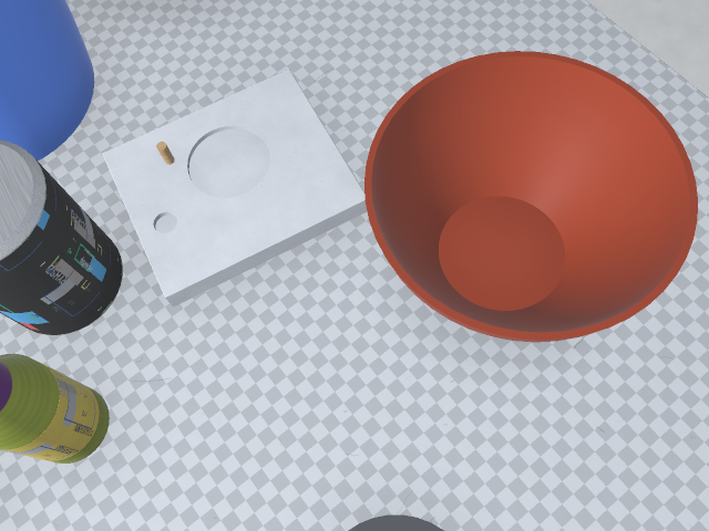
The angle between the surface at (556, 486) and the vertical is 90 deg.
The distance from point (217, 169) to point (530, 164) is 8 in.
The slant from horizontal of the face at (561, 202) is 59 deg.
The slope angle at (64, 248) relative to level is 90 deg.
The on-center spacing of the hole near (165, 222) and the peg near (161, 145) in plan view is 2 in.
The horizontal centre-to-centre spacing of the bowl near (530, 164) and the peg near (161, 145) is 9 in.
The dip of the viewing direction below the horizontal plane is 67 deg.
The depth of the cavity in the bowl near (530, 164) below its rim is 3 in.
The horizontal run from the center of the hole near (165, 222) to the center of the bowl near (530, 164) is 8 in.
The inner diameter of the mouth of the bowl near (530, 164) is 6 in.
